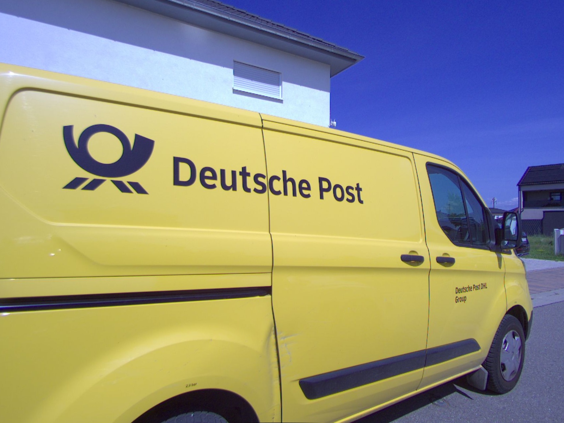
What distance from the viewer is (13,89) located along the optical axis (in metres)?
1.52

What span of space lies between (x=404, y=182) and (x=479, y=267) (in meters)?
1.02

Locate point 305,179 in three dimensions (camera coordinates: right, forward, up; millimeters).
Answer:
(129, 1849, 162)

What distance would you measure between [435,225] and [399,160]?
51 cm

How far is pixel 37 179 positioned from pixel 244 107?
880 millimetres

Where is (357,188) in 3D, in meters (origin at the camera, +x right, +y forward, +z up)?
(0.46, 2.09, 0.13)

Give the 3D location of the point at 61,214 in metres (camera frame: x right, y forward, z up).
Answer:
(-0.84, 1.33, -0.01)

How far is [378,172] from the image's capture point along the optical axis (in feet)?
7.24

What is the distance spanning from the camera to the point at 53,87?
1.50 metres

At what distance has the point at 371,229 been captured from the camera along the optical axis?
82.1 inches

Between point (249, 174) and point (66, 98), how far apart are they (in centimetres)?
92

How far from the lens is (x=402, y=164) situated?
2380mm

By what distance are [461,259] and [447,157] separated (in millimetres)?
743

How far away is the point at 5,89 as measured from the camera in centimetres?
139

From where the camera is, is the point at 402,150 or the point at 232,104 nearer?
the point at 232,104

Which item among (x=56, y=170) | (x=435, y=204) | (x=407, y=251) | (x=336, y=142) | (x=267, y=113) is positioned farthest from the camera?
(x=435, y=204)

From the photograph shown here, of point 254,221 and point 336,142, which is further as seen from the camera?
point 336,142

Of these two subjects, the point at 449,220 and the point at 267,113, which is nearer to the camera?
the point at 267,113

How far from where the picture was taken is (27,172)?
4.29ft

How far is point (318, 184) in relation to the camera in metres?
1.87

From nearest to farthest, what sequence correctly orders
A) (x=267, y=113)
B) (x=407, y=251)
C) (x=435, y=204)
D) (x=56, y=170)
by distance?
(x=56, y=170) → (x=267, y=113) → (x=407, y=251) → (x=435, y=204)

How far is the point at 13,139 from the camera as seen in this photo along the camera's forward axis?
1.31 meters

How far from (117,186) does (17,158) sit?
0.35m
